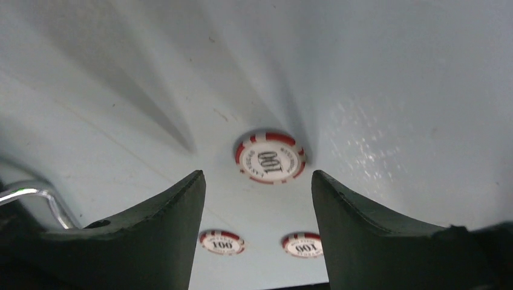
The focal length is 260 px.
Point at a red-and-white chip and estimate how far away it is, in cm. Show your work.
Pixel: (270, 155)
Edges: (235, 157), (305, 157)
Apparent size = 305 − 235 = 70 px
Real size ≈ 4.0 cm
Depth = focal length × real size / apparent size = 260 × 4.0 / 70 = 14.9 cm
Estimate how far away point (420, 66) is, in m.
0.106
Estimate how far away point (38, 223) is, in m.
0.233
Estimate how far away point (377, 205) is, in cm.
9.4
